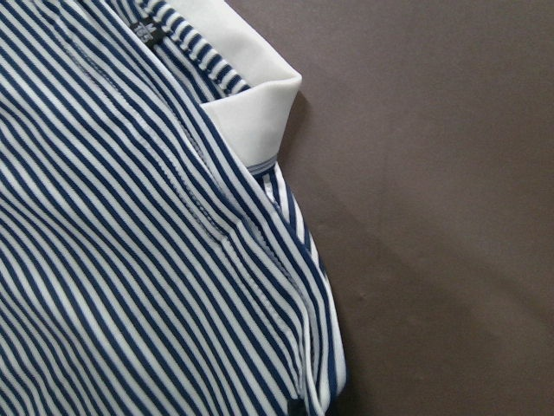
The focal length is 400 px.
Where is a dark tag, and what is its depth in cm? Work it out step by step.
Location: (147, 29)
Edges: (140, 38), (156, 23)
Size in pixels = √((156 − 140)² + (38 − 23)²) = 22 px
Physical size ≈ 1.1 cm
Depth = focal length × physical size / size in pixels = 400 × 1.1 / 22 = 20.0 cm
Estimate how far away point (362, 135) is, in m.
0.18
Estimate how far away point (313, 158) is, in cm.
18.5
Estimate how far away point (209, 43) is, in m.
0.19
